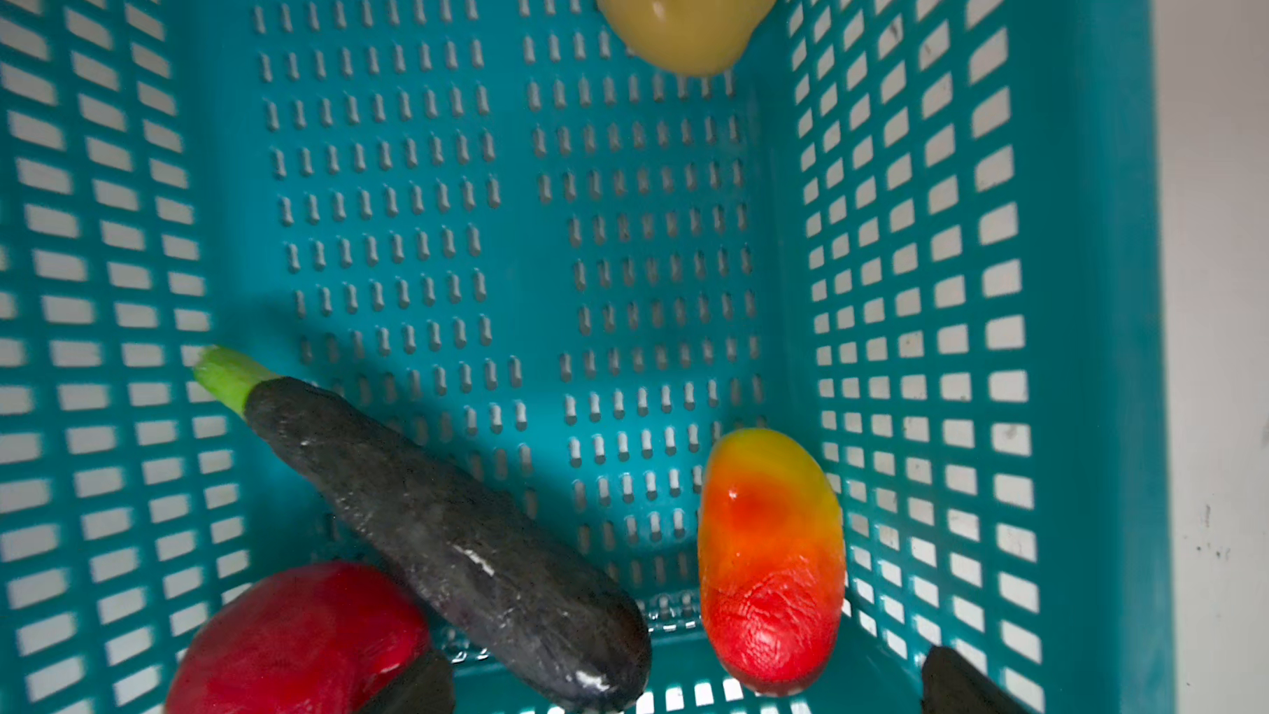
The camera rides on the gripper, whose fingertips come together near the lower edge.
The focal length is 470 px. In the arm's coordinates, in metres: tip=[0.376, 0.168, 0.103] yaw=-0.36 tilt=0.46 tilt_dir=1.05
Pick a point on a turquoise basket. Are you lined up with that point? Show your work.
Turquoise basket: at (585, 260)
Where the gripper would land: (665, 544)
Offset right in the picture ~ -0.030 m
Offset up in the picture ~ 0.101 m
Picture right, in the arm's axes = (cos(yaw), sin(yaw)) = (cos(-0.36), sin(-0.36)) = (0.936, -0.352)
Picture up, in the arm's axes = (-sin(yaw), cos(yaw)) = (0.352, 0.936)
Move = offset right * picture right + offset up * picture up = -0.030 * (0.936, -0.352) + 0.101 * (0.352, 0.936) = (0.007, 0.105) m
Goal = tip + move = (0.376, 0.168) + (0.007, 0.105) = (0.383, 0.273) m
Distance to move = sqrt(0.007**2 + 0.105**2) = 0.105 m
Lined up (within 0.02 m)? 0.105 >= 0.02, so no
